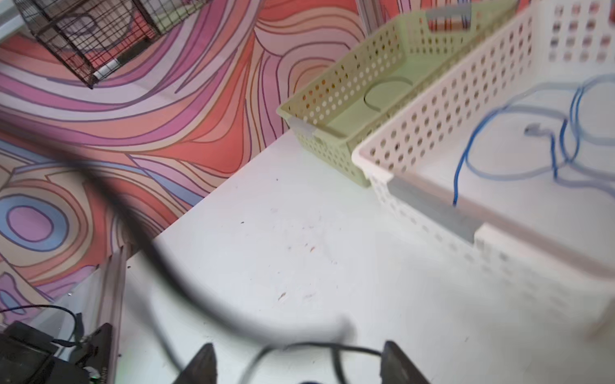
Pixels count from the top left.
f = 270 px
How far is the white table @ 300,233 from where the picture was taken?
36.7 centimeters from the camera.

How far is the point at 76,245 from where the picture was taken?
53.7 centimeters from the camera.

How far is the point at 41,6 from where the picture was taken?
38.3 centimeters from the camera.

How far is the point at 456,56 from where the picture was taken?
33.9 centimeters from the camera.

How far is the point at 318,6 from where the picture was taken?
59.9 centimeters from the camera.

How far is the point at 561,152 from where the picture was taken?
27.8 centimeters from the camera.

